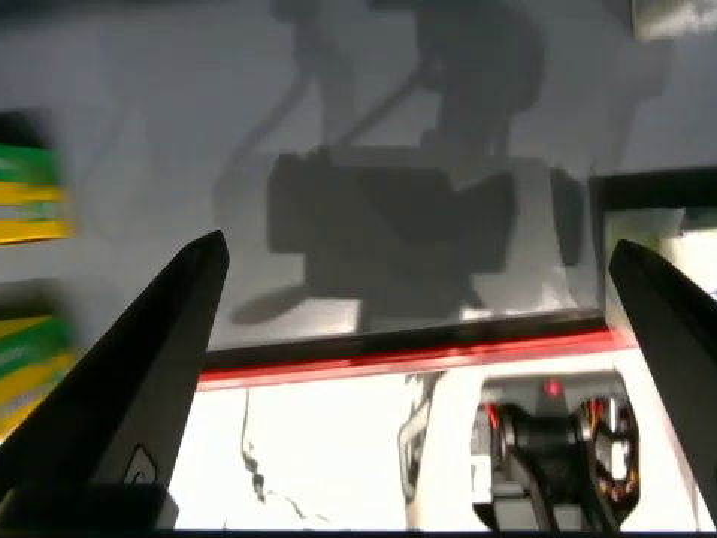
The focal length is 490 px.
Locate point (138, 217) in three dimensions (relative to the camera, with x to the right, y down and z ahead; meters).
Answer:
(-0.083, -0.019, 0.191)

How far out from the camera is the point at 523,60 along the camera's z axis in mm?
170

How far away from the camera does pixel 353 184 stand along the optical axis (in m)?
0.182

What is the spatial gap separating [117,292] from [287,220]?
7.3cm

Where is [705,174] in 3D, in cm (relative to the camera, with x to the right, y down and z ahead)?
(12.5, -3.4, 17.0)

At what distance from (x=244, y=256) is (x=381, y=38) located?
9.3 centimetres

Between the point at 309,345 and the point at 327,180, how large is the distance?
0.066 m

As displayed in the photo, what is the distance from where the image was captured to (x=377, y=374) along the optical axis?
196mm

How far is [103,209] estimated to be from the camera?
0.629ft

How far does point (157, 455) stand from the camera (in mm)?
90

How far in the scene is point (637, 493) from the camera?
88.9 centimetres

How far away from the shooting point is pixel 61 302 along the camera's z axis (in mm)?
199

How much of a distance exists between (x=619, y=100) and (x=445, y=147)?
6.2 cm

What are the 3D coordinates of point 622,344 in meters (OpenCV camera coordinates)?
(0.100, 0.029, 0.179)

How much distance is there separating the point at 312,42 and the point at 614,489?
101.9cm

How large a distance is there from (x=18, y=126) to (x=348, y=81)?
123mm

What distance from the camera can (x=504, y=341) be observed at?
189 mm

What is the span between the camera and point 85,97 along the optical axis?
0.615 feet
